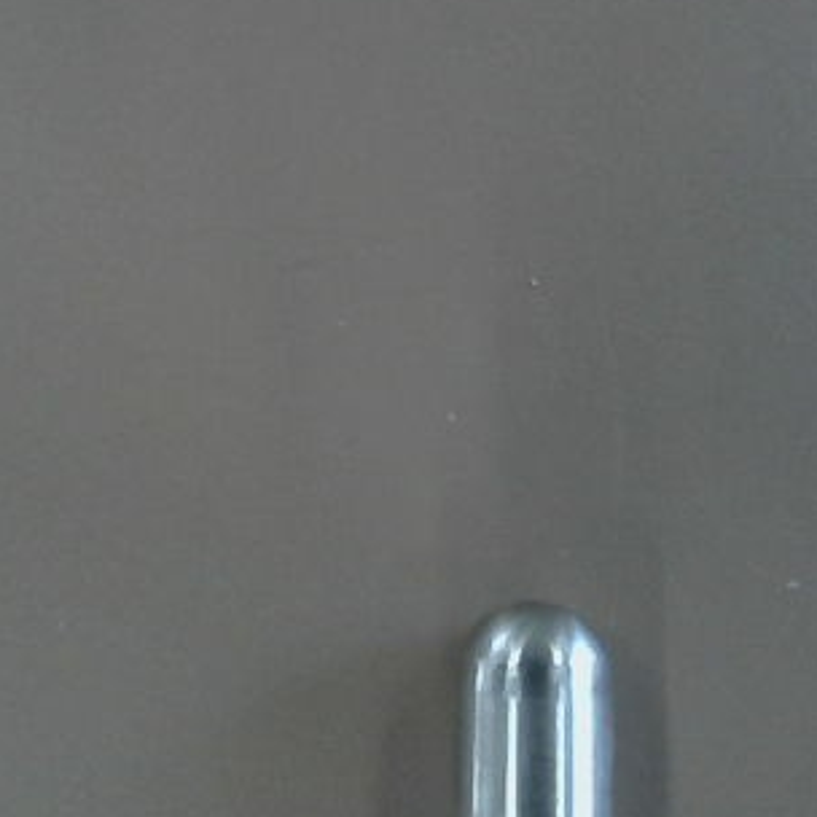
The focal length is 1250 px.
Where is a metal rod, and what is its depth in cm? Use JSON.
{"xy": [541, 815], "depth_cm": 19.1}
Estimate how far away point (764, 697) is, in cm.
20.7
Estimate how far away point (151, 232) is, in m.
0.218
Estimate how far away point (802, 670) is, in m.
0.206
